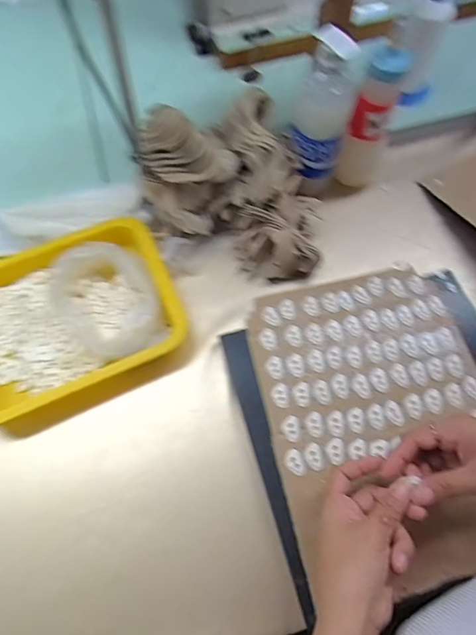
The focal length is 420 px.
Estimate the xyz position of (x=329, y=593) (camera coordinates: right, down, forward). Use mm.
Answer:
(67, 202, 304)

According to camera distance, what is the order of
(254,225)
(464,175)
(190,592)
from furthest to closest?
(464,175) > (254,225) > (190,592)

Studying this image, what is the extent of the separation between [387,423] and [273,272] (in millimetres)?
230

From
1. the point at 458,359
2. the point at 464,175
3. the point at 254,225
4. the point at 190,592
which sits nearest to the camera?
the point at 190,592

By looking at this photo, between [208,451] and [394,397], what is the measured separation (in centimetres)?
21.0

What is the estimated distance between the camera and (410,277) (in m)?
0.509

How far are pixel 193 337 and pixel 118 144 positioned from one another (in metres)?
0.323

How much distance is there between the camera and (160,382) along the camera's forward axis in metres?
0.483

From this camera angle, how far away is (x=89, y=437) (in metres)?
0.457

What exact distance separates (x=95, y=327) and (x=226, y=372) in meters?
0.163

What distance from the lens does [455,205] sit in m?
0.559

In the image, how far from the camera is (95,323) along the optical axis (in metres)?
0.492

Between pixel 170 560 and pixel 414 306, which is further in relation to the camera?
pixel 414 306

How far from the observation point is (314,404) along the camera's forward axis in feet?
1.459

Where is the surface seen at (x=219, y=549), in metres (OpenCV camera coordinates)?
(-0.019, 0.232, 0.417)

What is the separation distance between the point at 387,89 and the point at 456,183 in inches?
7.52

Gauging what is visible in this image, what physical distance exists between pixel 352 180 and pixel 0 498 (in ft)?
1.933

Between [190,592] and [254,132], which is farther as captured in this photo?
[254,132]

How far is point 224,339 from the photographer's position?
489 millimetres

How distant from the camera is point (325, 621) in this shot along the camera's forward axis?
297mm

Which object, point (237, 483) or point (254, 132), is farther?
point (254, 132)

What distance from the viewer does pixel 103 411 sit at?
1.542 feet

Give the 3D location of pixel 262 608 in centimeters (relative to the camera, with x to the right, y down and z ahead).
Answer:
(2.3, 27.2, 38.8)
